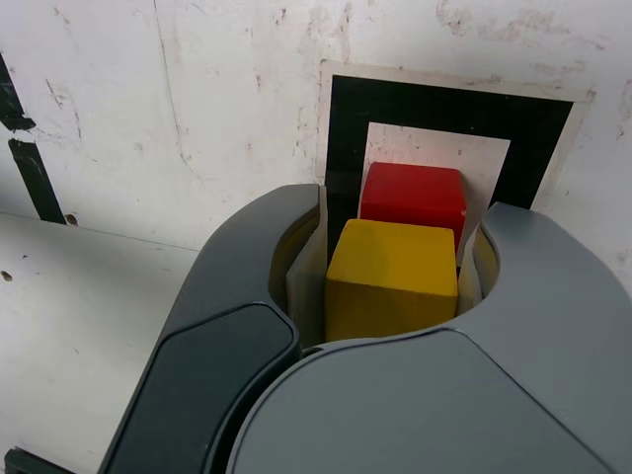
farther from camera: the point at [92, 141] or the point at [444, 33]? The point at [92, 141]
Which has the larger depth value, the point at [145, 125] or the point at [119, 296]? The point at [119, 296]
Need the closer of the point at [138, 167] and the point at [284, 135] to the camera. The point at [284, 135]
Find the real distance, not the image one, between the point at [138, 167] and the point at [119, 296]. 114 mm
